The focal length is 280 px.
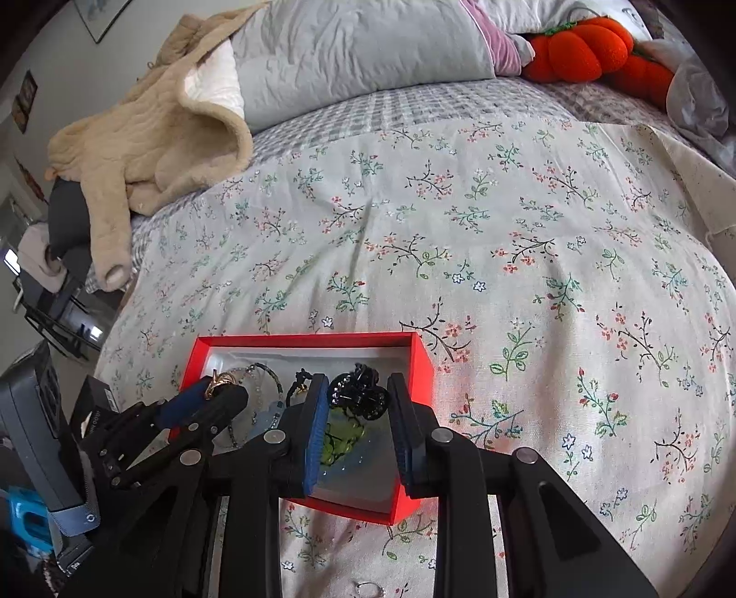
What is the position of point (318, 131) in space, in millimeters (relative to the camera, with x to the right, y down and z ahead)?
(-71, -301, 404)

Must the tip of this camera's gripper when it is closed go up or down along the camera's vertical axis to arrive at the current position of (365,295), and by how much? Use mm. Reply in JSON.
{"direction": "up", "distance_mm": 48}

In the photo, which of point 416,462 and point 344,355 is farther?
point 344,355

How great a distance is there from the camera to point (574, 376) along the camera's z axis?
5.37 inches

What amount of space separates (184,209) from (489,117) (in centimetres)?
55.4

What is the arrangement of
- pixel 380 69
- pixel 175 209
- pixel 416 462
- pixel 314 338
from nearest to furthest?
pixel 416 462 → pixel 314 338 → pixel 380 69 → pixel 175 209

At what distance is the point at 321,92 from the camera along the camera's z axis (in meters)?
0.491

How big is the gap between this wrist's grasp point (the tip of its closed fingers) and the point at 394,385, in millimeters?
26

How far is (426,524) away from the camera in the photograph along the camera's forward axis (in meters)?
0.126

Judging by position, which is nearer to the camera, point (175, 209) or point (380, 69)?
point (380, 69)

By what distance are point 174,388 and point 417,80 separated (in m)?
0.703

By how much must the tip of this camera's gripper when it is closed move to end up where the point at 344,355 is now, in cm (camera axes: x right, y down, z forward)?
(-1.0, -1.0, 3.2)

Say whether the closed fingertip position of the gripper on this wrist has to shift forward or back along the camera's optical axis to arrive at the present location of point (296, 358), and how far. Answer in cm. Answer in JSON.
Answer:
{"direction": "forward", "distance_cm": 4.7}

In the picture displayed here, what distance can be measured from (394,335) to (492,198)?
0.729 feet

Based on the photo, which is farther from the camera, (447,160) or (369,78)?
(369,78)

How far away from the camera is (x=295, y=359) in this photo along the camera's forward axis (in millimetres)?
176

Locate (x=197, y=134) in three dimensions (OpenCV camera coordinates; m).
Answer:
(-0.444, -0.481, 0.566)

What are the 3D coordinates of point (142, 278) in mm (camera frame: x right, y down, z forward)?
(-516, -76, 521)

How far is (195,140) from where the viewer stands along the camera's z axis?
0.575 metres

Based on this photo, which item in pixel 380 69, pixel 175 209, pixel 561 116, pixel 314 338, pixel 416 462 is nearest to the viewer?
pixel 416 462

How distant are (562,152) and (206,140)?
0.754 meters

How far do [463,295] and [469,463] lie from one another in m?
0.153

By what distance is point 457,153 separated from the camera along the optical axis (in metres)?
0.283

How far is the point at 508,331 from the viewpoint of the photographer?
0.570ft

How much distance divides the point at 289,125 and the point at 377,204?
0.420m

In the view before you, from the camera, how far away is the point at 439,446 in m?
0.071

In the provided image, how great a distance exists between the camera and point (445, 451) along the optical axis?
2.73 inches
